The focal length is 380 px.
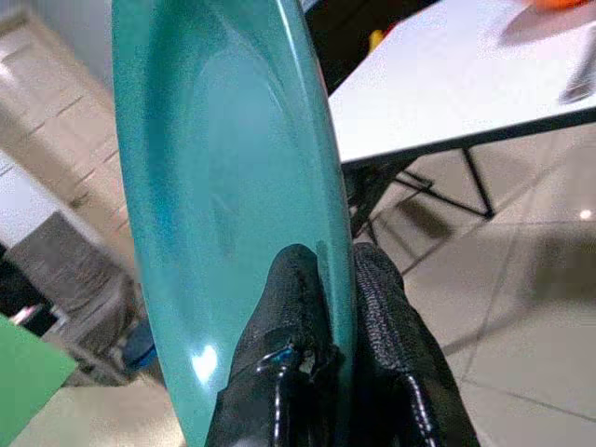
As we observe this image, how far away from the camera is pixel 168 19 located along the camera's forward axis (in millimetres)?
137

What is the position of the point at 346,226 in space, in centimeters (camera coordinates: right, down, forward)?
(0.8, 0.1, 6.1)

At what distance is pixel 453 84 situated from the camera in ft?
1.603

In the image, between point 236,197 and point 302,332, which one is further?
point 236,197

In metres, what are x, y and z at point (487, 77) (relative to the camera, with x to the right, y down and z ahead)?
(0.223, -0.168, 0.442)

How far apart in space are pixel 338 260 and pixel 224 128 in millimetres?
96

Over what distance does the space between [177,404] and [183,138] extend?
0.132 meters

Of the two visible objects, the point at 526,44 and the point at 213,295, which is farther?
the point at 526,44

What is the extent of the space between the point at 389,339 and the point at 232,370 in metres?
0.027

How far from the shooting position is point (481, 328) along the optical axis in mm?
951

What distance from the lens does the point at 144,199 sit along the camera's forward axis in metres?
0.210

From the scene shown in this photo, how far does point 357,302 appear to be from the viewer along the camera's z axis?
0.225 feet

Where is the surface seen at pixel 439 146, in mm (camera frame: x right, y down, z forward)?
(155, -81, 415)

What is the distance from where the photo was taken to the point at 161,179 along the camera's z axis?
0.200 metres

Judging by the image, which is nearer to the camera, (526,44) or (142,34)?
(142,34)

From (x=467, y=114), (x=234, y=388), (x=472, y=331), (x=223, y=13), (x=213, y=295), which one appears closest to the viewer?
(x=234, y=388)

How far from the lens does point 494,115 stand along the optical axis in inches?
14.66

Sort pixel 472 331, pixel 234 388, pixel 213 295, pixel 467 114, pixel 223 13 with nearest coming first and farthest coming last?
pixel 234 388, pixel 223 13, pixel 213 295, pixel 467 114, pixel 472 331

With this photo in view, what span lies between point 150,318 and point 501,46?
515 millimetres

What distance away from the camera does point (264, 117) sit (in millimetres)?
114

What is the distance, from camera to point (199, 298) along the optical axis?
198 mm

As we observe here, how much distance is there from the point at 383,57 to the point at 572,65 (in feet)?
1.736

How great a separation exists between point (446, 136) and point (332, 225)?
0.389m
